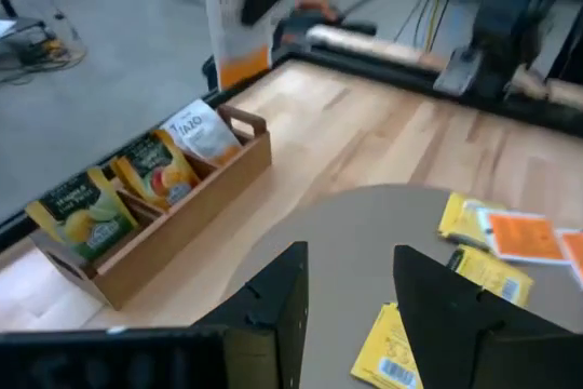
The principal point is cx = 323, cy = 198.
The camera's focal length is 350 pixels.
Where would the yellow tea packet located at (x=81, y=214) be in the camera's coordinate system (x right, y down, z forward)? Give x, y, z in millimetres. -> -220, 15, 315
